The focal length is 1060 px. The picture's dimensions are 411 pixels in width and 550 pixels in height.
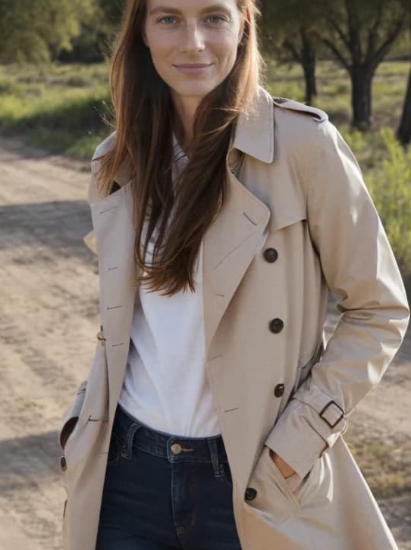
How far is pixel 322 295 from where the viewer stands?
2105 millimetres

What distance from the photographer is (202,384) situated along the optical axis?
200cm

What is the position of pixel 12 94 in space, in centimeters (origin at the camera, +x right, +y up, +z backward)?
(-556, 521, -3059)

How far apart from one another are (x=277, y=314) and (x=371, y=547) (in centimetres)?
49

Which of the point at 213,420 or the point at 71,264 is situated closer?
the point at 213,420

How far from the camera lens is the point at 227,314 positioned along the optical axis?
78.3 inches

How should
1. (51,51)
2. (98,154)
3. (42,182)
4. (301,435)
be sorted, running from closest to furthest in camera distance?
1. (301,435)
2. (98,154)
3. (42,182)
4. (51,51)

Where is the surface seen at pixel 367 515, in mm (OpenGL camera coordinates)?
(312, -463, -2018)

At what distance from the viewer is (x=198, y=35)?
81.6 inches

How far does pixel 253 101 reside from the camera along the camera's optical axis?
6.89 ft

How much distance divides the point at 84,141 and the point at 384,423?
1291cm

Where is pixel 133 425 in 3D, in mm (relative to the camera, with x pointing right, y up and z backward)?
(-139, -292, -2041)

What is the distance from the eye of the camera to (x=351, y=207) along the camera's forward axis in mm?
1983

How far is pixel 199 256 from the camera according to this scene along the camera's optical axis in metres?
2.05

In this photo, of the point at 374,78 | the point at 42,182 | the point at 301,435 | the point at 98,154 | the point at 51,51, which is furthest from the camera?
the point at 51,51

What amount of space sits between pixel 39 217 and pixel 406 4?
8192 millimetres

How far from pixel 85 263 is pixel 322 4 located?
1250cm

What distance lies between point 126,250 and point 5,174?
44.0 ft

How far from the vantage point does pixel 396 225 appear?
857 cm

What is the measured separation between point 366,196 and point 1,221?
9858 mm

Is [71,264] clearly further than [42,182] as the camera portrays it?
No

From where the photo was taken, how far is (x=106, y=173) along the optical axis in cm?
228
